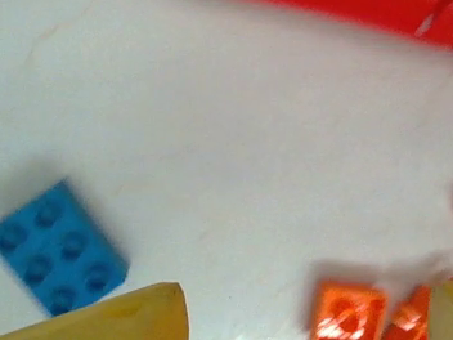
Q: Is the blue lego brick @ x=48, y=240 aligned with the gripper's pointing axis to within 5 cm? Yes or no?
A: No
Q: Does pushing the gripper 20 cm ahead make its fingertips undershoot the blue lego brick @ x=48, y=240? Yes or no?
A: No
